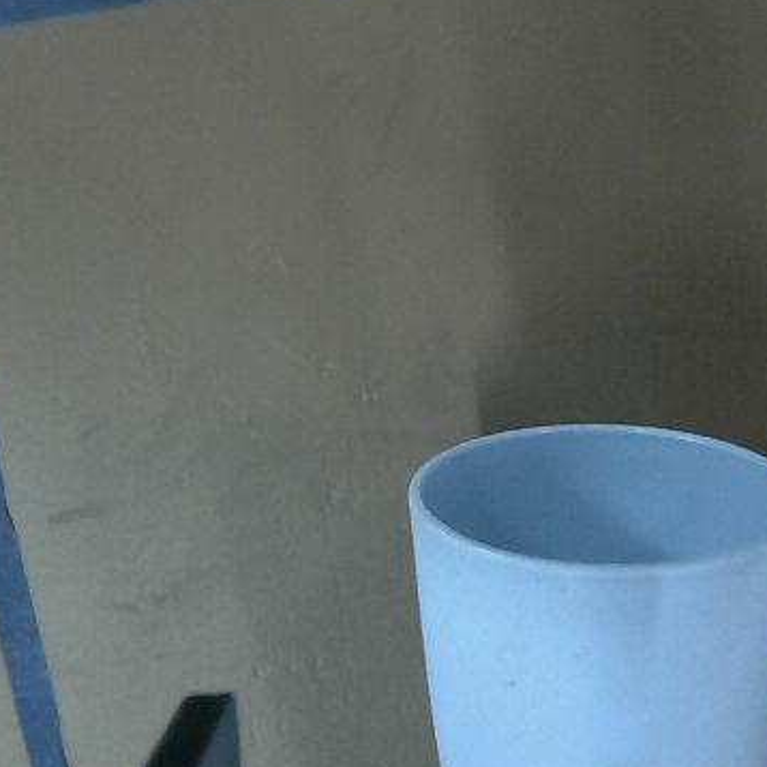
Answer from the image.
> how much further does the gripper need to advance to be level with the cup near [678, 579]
9 mm.
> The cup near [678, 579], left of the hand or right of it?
Right.
